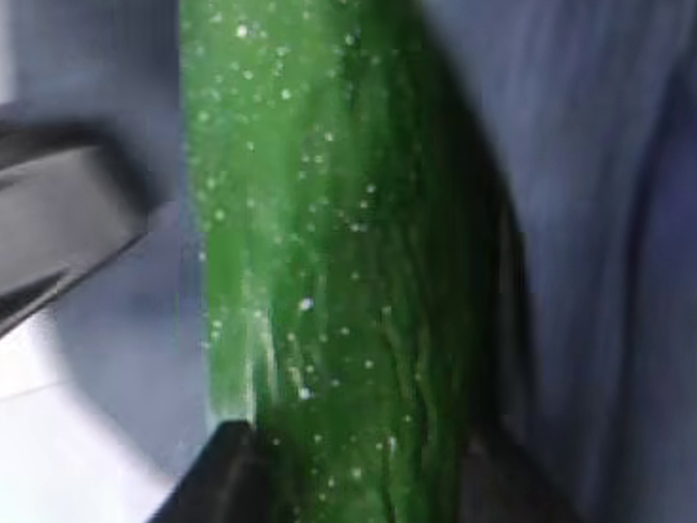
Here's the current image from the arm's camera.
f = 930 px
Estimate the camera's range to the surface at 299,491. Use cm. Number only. 10.8
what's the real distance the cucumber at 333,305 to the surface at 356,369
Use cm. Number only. 0.8
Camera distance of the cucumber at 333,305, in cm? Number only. 10.9
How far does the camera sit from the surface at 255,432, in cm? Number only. 11.1
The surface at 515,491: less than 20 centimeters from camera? Yes.
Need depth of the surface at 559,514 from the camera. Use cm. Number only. 9.1
